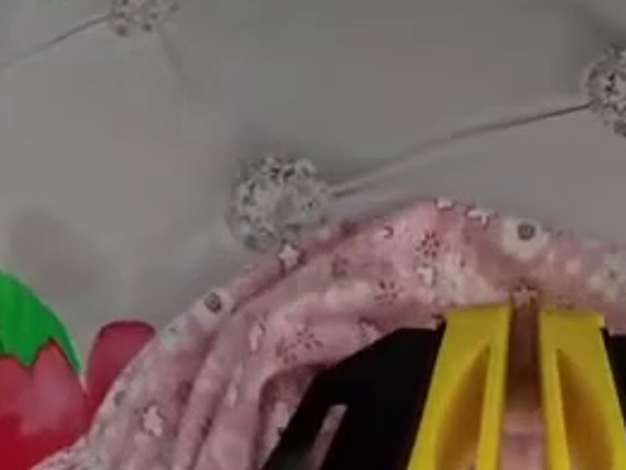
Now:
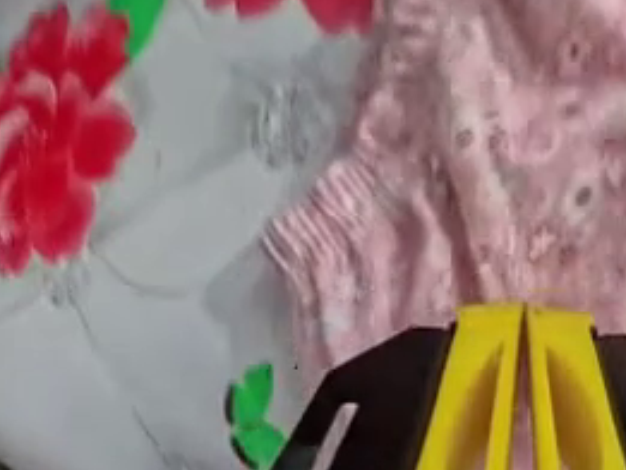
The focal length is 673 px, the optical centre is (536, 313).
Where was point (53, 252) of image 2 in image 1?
out of view
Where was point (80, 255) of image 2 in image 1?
out of view
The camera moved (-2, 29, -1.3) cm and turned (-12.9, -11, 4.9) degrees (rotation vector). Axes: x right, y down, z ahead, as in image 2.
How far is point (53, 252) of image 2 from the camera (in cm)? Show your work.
In image 1: out of view, so can't triangulate
Estimated depth ≈ 26.8 cm
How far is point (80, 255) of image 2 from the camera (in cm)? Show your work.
In image 1: out of view, so can't triangulate
Estimated depth ≈ 26.3 cm
